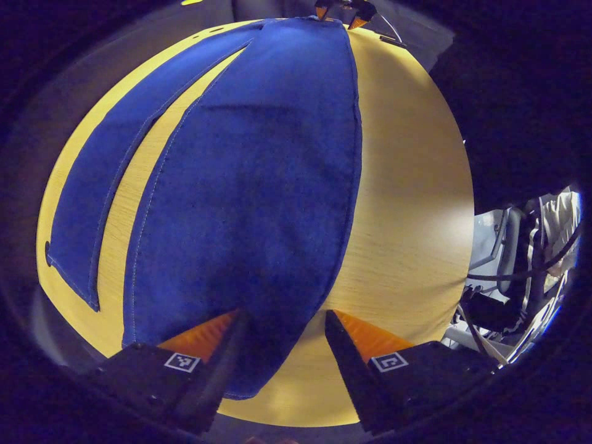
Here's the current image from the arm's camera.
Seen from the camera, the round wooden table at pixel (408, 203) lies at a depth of 6.4 inches.
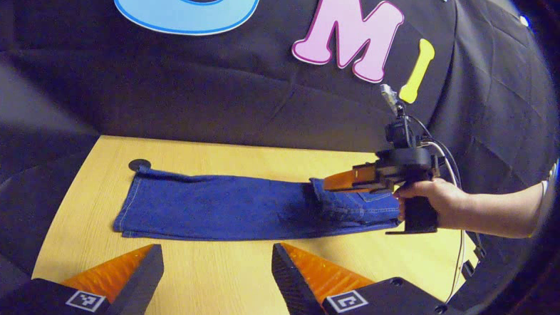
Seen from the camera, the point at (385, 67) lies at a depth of 22.9 inches.
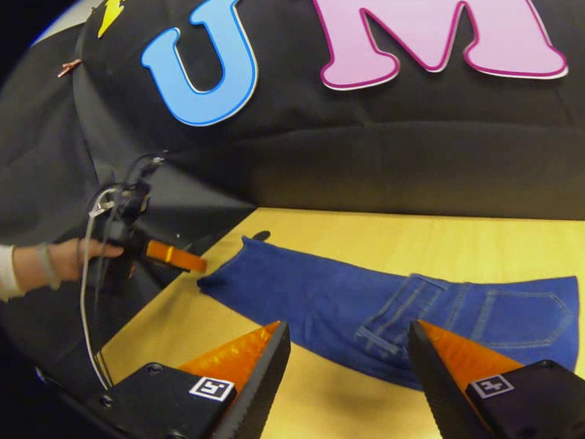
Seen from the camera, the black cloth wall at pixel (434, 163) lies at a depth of 15.1 inches.
